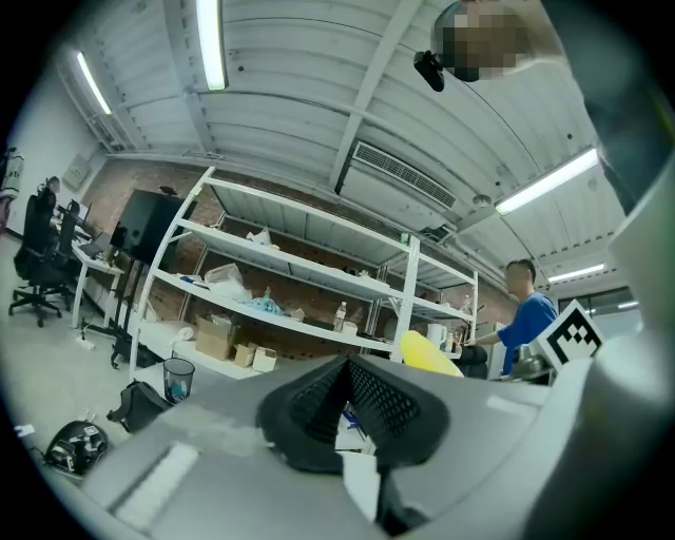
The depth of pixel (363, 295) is 154.1 cm.
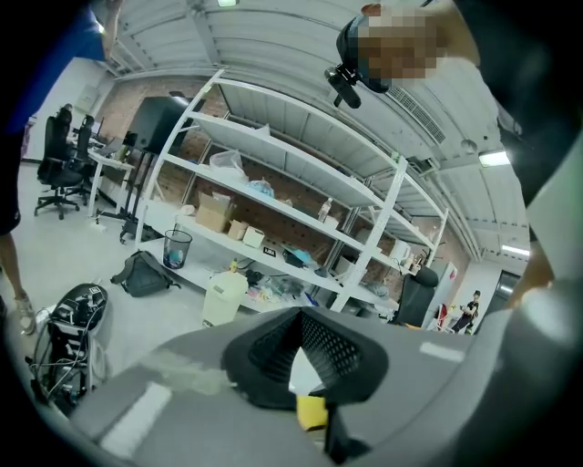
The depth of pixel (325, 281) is 109.6 cm.
